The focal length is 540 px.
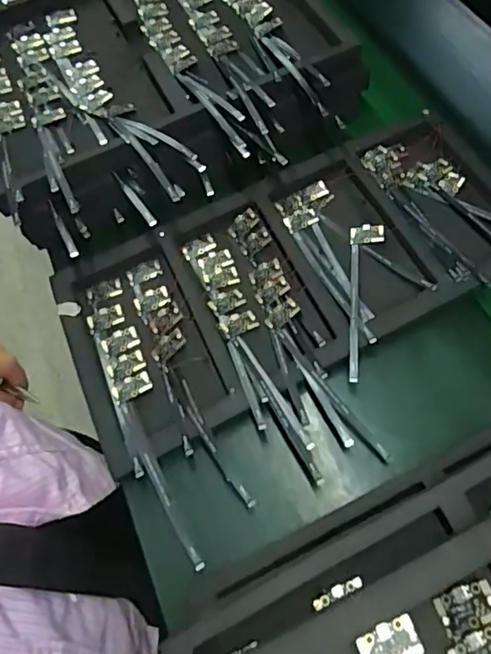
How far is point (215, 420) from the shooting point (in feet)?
1.711

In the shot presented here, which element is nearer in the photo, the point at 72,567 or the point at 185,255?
the point at 72,567

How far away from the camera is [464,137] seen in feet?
2.072

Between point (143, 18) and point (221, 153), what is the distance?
0.735 ft

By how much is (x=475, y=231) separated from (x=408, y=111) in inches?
7.58

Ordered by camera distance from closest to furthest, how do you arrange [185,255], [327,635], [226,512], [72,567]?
[327,635]
[72,567]
[226,512]
[185,255]

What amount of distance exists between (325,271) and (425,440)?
0.192m

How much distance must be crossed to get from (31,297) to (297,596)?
1.284 metres

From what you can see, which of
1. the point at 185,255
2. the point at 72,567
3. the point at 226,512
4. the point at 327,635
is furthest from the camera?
the point at 185,255

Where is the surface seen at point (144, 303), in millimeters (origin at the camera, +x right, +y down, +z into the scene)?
(-106, -29, 585)

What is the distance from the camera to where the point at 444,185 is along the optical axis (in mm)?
606

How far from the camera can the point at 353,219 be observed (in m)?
0.605

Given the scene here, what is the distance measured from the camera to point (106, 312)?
1.928 ft

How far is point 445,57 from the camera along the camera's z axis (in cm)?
76.5

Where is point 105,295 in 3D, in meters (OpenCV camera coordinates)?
(-0.150, -0.038, 0.594)

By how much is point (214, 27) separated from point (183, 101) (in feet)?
0.480

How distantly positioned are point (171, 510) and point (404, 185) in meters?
0.419

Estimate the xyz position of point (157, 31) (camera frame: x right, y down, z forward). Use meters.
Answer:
(-0.111, -0.369, 0.626)

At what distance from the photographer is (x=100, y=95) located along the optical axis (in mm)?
602

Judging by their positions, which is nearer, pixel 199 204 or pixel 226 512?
pixel 226 512

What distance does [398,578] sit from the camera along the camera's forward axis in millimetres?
374

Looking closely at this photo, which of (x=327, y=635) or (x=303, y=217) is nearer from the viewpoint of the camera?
(x=327, y=635)

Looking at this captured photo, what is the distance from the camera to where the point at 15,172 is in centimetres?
54.4
